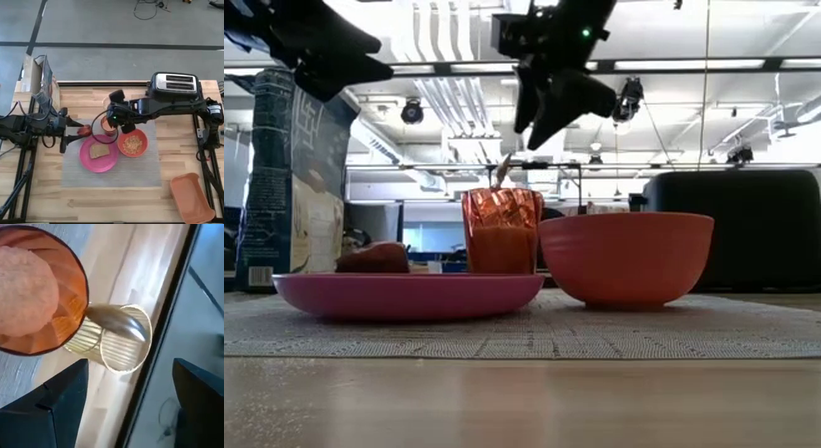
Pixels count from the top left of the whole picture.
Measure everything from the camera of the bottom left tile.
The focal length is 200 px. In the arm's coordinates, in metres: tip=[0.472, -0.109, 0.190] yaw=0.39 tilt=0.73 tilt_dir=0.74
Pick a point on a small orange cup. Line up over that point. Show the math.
Small orange cup: pixel (21, 289)
Where the gripper would land: (28, 336)
Error right in the picture: about -0.026 m
Error up in the picture: about 0.050 m
Picture right, in the arm's axes = (cos(yaw), sin(yaw)) = (cos(0.39), sin(0.39)) = (0.925, 0.380)
Picture up, in the arm's axes = (-sin(yaw), cos(yaw)) = (-0.380, 0.925)
Move = error right * picture right + error up * picture up = -0.026 * (0.925, 0.380) + 0.050 * (-0.380, 0.925) = (-0.043, 0.036) m
New position = tip + move = (0.472, -0.109) + (-0.043, 0.036) = (0.429, -0.073) m
Length of the move = sqrt((-0.043)^2 + 0.036^2) = 0.056 m
Lined up before the move (within 0.02 m)? 0.056 >= 0.02, so no
